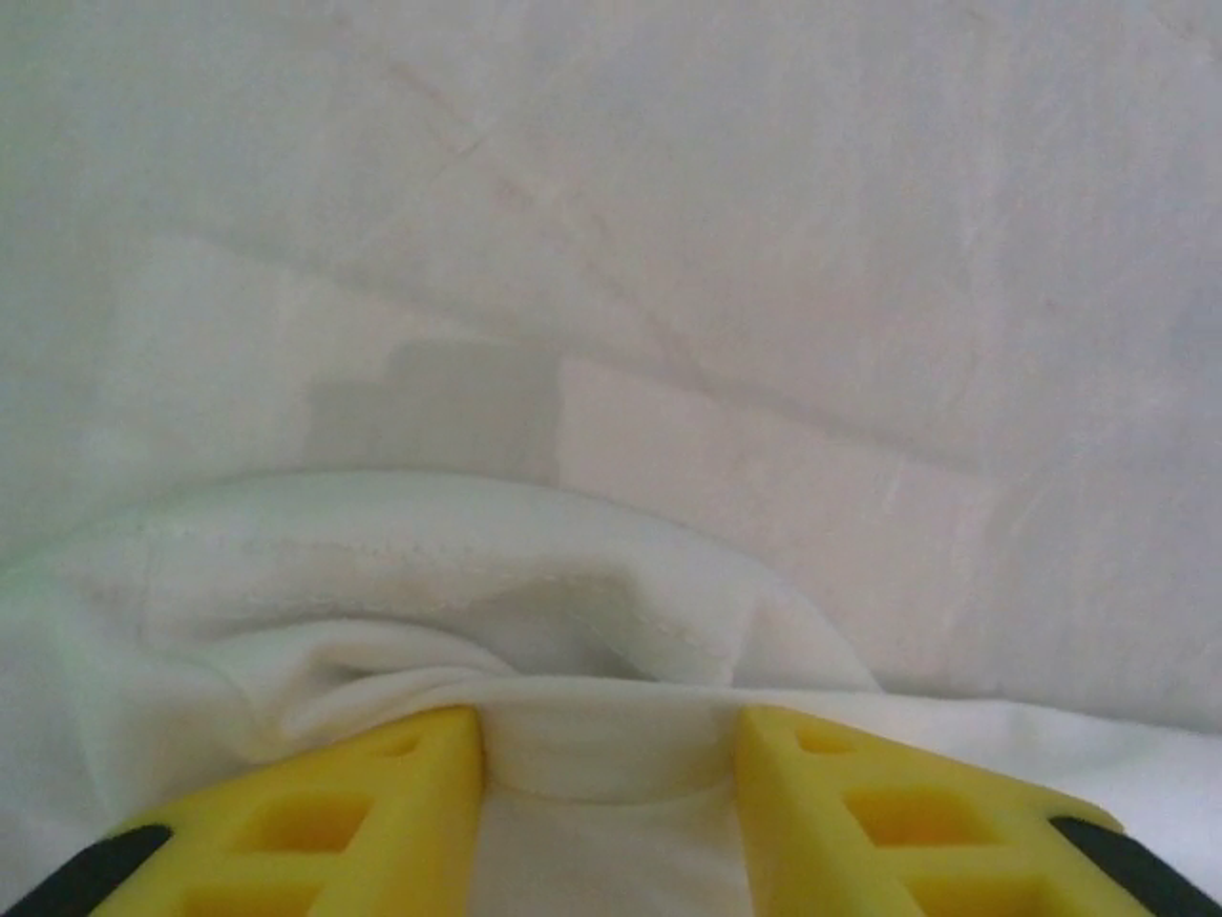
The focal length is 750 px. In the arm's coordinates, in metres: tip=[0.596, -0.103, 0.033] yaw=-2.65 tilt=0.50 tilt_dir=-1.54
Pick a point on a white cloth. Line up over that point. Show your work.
White cloth: pixel (218, 631)
Spot straight below the gripper: (606, 744)
Offset right in the picture ≈ -0.045 m
Offset up in the picture ≈ 0.016 m
Picture right, in the arm's axes = (cos(yaw), sin(yaw)) = (cos(-2.65), sin(-2.65)) = (-0.882, -0.472)
Picture up, in the arm's axes = (-sin(yaw), cos(yaw)) = (0.472, -0.882)
Move = offset right × picture right + offset up × picture up = -0.045 × (-0.882, -0.472) + 0.016 × (0.472, -0.882) = (0.047, 0.007) m
Target = tip + move = (0.596, -0.103) + (0.047, 0.007) = (0.643, -0.096) m
Length of the move = √(0.047² + 0.007²) = 0.048 m
Already lined up (within 0.02 m)? 0.048 ≥ 0.02, so no
